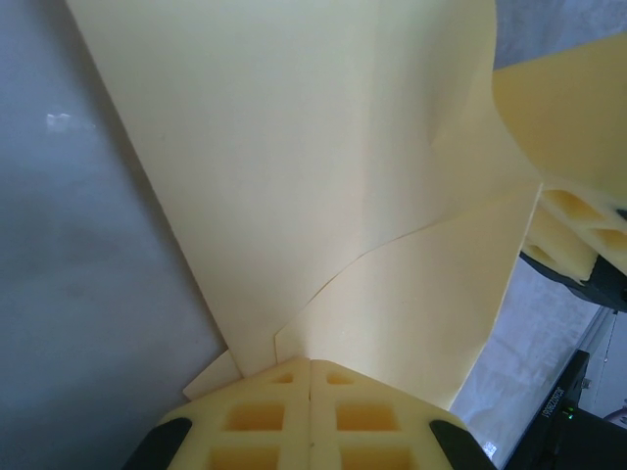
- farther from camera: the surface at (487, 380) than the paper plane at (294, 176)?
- yep
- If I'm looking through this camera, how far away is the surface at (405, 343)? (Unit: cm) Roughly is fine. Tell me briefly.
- The camera sees the surface at (405, 343) at a depth of 13 centimetres.
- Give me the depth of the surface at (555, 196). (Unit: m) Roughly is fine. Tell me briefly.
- The camera is separated from the surface at (555, 196) by 0.09 metres.
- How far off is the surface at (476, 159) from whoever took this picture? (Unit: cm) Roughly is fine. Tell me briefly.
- The depth of the surface at (476, 159) is 11 centimetres.
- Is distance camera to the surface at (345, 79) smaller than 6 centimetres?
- nope
